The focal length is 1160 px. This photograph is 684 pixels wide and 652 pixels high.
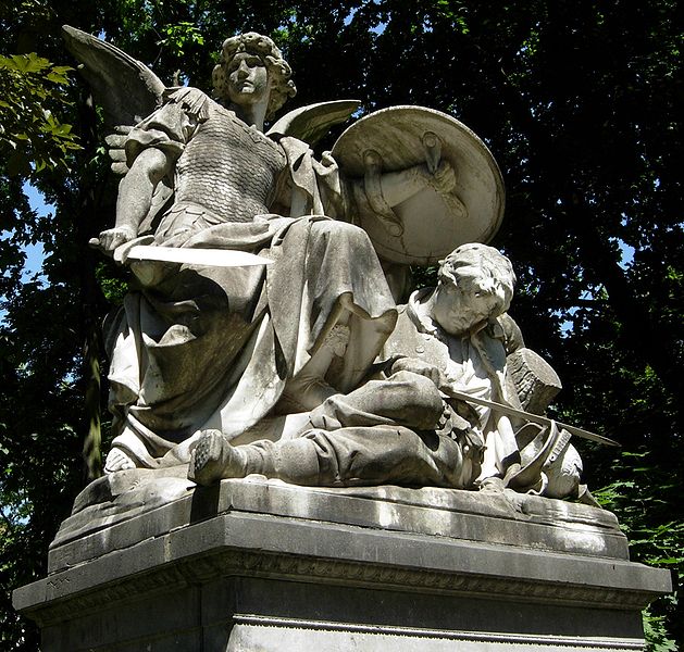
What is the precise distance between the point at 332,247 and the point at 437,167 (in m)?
1.28

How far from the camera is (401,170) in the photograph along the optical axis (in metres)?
6.51

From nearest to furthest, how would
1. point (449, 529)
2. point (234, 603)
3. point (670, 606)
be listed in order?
point (234, 603) < point (449, 529) < point (670, 606)

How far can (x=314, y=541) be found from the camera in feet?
14.1

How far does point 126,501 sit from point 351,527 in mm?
1028

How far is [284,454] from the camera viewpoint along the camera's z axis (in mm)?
4641

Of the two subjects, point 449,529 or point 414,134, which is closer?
point 449,529

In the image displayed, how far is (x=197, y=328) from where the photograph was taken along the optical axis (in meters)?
5.18

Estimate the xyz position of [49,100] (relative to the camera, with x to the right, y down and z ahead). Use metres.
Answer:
(-2.86, -2.20, 11.38)

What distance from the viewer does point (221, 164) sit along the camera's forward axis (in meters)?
6.02

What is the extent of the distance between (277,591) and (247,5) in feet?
35.8

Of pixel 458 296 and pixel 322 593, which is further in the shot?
pixel 458 296

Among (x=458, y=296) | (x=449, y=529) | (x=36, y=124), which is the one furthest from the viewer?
(x=36, y=124)

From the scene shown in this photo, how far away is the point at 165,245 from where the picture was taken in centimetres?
552

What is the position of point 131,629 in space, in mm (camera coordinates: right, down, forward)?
(-859, 1237, 4738)

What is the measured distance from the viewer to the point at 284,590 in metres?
4.27

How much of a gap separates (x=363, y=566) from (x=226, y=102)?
315cm

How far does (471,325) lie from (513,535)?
4.22ft

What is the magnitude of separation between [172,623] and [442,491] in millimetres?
1277

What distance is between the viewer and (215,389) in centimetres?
530

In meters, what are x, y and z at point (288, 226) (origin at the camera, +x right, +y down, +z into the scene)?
(-0.25, -0.48, 5.57)

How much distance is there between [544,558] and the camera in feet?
16.5
